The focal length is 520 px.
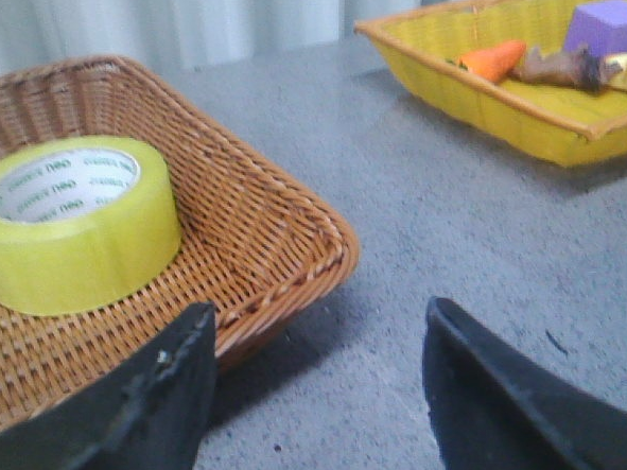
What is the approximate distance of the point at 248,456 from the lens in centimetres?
23.7

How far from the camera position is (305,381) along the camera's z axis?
26.7 cm

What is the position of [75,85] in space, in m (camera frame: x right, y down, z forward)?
(-0.197, -0.124, 0.433)

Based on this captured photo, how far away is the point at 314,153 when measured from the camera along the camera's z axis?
0.45 metres

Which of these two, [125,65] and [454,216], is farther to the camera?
[125,65]

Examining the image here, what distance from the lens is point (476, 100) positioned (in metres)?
0.41

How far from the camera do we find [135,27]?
60.2 cm

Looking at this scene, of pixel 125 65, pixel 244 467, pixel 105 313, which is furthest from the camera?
pixel 125 65

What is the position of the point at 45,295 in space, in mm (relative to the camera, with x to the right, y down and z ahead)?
(-140, 31, 278)

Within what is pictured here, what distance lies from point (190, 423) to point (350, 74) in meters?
0.55

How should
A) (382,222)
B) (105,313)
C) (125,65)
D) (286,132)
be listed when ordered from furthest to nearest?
(286,132), (125,65), (382,222), (105,313)

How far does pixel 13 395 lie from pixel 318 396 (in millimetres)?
143

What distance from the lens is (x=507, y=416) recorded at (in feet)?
0.25

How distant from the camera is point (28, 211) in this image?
32.0 cm

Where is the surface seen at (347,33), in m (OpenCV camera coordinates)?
(0.049, -0.291, 0.747)

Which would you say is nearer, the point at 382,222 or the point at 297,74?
the point at 382,222

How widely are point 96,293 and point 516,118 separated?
0.31 m

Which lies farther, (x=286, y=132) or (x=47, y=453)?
(x=286, y=132)

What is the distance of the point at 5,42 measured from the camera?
1.804 feet

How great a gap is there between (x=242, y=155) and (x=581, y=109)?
1.176 feet

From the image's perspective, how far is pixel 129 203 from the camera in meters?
0.28

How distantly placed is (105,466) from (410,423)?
0.21 m

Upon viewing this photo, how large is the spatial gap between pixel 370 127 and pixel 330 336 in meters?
0.26
